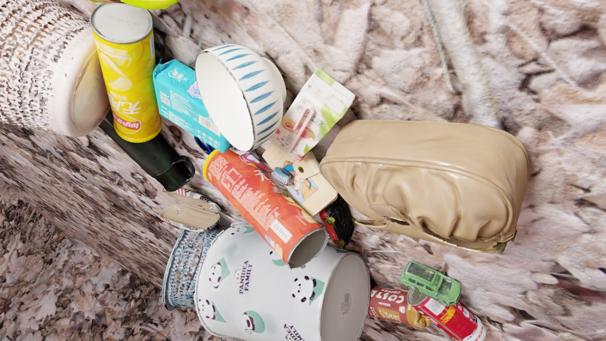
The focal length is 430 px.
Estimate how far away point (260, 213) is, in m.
0.58
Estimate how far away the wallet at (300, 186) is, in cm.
58.8
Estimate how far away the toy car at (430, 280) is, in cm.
66.5
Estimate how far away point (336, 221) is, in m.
0.64
